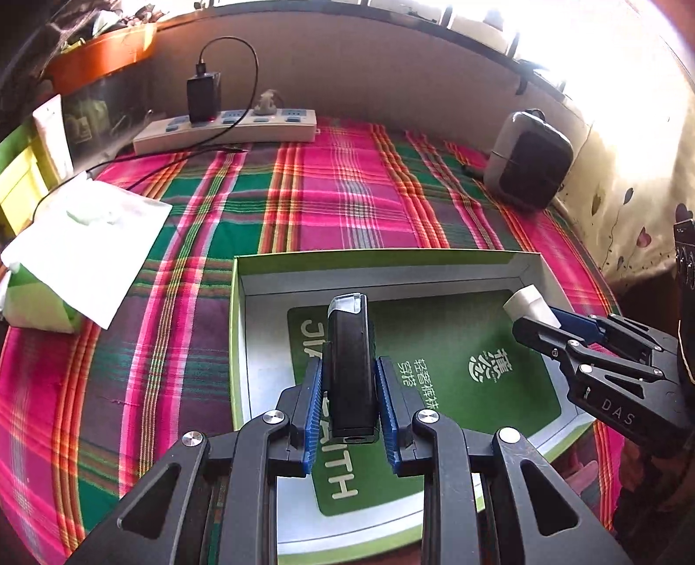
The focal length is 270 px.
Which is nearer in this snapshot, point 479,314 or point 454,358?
point 454,358

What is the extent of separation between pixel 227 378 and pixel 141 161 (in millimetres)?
312

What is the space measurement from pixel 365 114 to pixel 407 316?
41.2 cm

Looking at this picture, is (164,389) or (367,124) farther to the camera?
(367,124)

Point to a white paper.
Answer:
[89, 248]

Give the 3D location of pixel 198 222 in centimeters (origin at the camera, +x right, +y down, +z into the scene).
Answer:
(-12.0, -5.0, 19.2)

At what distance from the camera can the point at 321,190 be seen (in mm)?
241

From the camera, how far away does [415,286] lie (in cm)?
18.3

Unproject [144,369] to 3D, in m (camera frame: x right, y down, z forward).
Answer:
(-0.118, 0.049, 0.118)

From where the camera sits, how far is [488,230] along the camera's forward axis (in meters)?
0.26

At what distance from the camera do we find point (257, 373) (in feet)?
0.43

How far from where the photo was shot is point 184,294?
15.1 centimetres

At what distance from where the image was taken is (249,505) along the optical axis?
0.135 ft

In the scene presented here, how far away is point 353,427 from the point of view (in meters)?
0.09

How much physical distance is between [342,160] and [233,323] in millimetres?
245

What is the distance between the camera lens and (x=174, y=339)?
134mm

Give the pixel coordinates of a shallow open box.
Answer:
(239, 331)

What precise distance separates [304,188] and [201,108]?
0.20 meters
